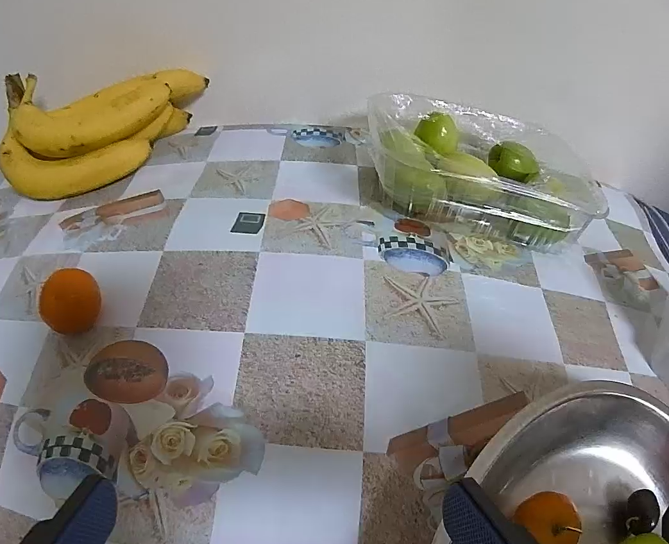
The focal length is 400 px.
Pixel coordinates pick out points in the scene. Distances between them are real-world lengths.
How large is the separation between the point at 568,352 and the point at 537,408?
88 millimetres

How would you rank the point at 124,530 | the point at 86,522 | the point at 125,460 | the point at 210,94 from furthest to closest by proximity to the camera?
1. the point at 210,94
2. the point at 125,460
3. the point at 124,530
4. the point at 86,522

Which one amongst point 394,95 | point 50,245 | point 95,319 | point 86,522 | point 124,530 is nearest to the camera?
point 86,522

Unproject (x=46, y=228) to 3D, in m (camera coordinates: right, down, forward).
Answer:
(-0.240, -0.052, 0.272)

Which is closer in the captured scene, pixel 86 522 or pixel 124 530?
pixel 86 522

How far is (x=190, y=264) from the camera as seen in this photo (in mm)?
245

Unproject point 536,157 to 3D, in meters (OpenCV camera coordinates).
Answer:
(0.196, -0.120, 0.338)

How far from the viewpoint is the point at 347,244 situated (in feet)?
0.872

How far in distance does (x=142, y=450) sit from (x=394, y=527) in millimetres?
128

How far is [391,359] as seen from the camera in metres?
0.208

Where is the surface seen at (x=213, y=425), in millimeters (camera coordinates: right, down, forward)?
(-59, 74, 175)

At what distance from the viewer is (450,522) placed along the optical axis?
93 mm

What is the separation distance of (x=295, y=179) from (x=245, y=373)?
17.9 centimetres

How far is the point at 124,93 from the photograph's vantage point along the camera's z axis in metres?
0.304

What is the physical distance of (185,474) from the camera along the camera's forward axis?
15.6cm

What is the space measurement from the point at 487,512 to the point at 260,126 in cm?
38.8

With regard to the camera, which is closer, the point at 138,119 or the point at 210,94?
the point at 138,119

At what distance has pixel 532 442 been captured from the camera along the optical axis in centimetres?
16.3

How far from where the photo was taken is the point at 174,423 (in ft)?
0.569

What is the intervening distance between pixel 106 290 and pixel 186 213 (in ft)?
0.283

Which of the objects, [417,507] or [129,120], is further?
[129,120]

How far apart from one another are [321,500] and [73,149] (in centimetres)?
33.7

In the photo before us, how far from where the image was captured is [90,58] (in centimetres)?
31.5
